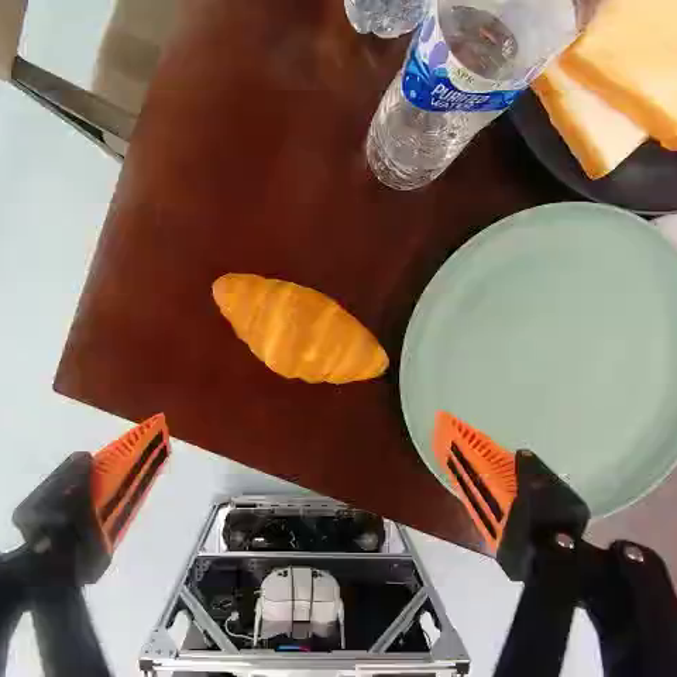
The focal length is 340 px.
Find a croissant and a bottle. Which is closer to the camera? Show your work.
Croissant: pixel (301, 332), depth: about 23.7 cm
Bottle: pixel (436, 113), depth: about 17.2 cm
Comparison: 17.2 < 23.7
Answer: bottle
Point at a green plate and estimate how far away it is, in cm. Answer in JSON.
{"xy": [556, 353], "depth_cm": 27.8}
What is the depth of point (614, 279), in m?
0.267
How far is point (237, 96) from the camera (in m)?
0.265
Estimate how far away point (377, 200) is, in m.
0.272
